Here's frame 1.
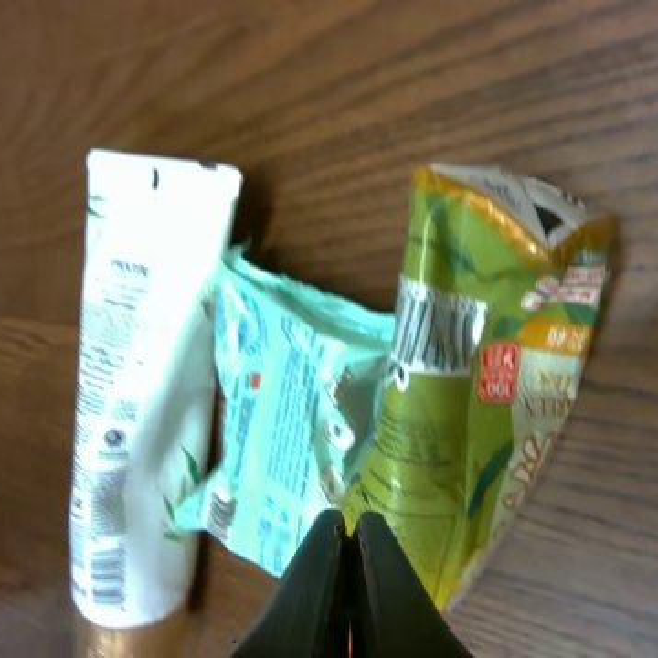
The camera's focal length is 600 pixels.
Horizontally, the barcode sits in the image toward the right.
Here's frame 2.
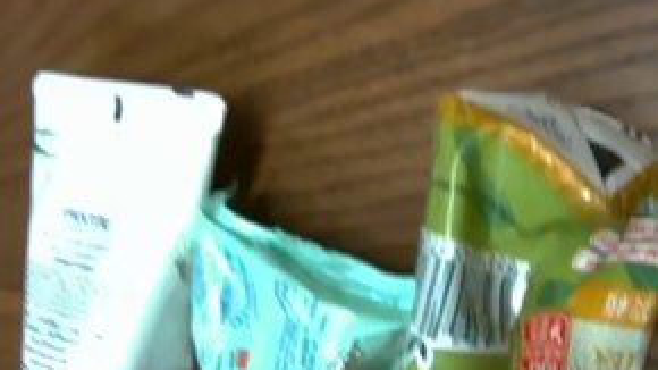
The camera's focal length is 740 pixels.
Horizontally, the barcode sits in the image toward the right.
